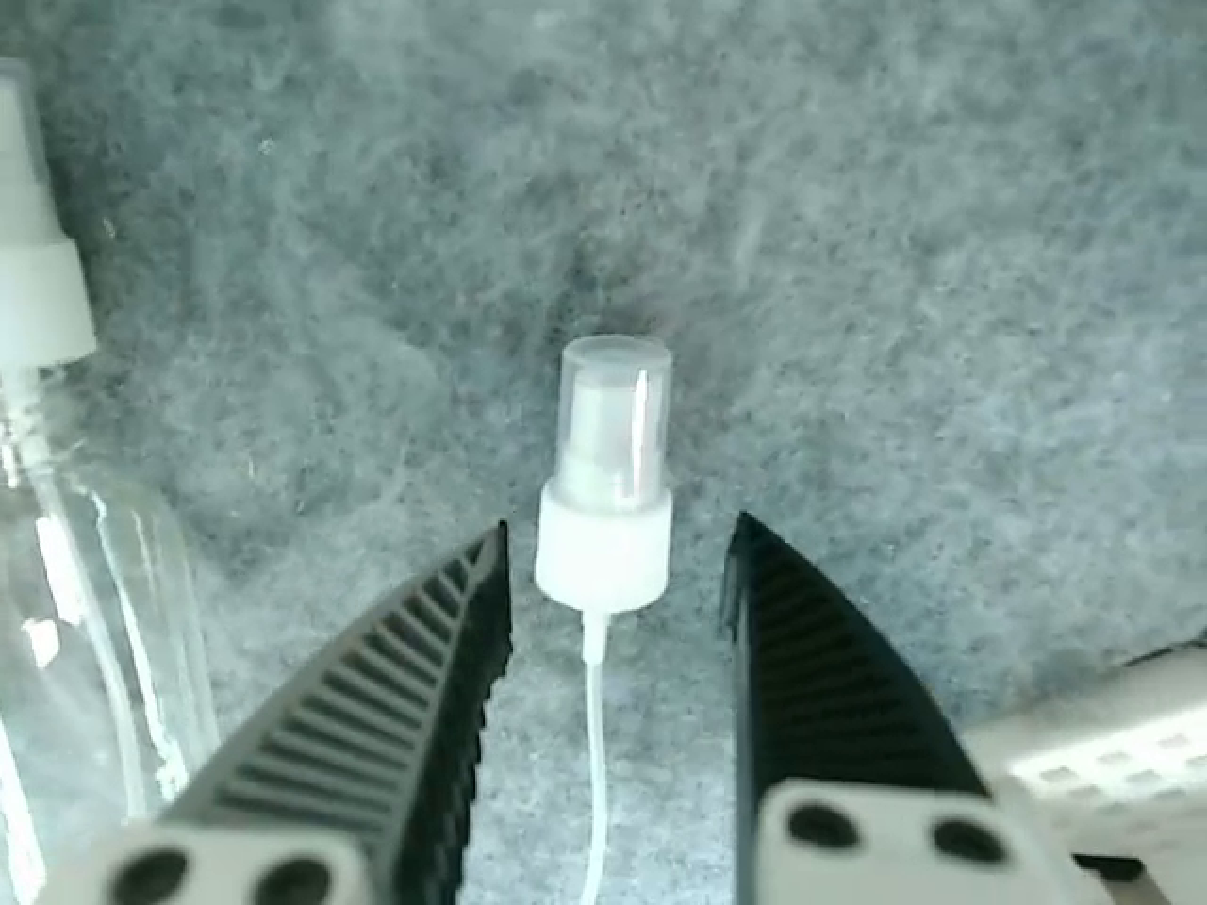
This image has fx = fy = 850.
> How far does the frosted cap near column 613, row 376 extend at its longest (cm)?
approximately 2.8cm
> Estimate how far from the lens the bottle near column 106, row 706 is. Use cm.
approximately 17.3cm
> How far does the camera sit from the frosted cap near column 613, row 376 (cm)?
approximately 12.8cm
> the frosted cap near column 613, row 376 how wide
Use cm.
approximately 1.7cm
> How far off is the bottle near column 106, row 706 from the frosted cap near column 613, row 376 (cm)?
approximately 12.8cm
